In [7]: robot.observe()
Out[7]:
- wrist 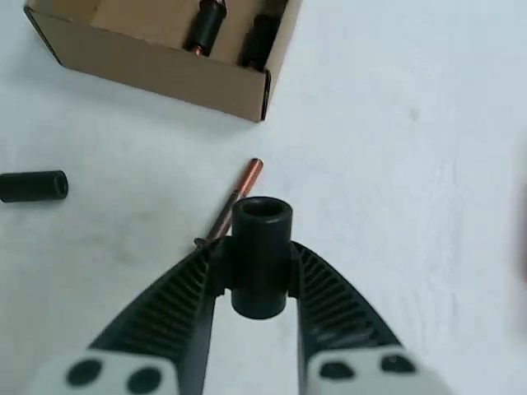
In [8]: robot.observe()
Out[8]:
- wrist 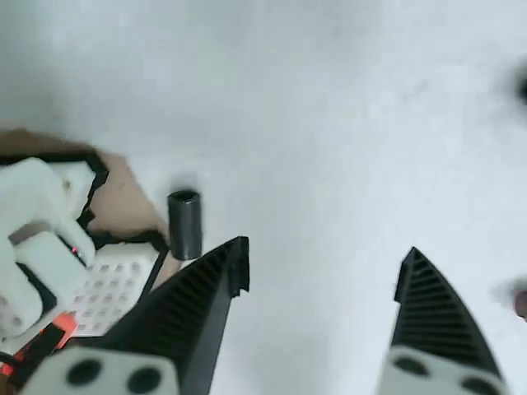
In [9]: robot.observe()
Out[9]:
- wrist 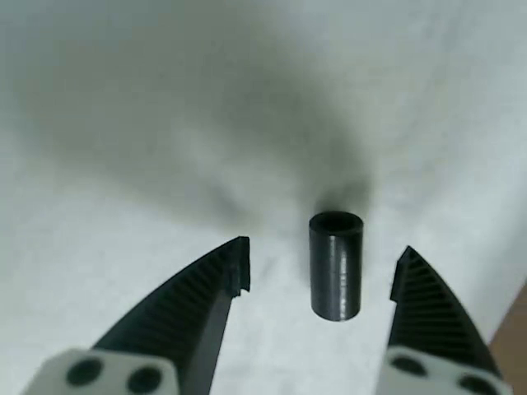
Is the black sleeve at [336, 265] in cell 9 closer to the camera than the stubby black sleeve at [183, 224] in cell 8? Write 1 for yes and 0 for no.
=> 1
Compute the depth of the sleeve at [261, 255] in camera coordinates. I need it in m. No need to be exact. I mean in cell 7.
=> 0.12 m
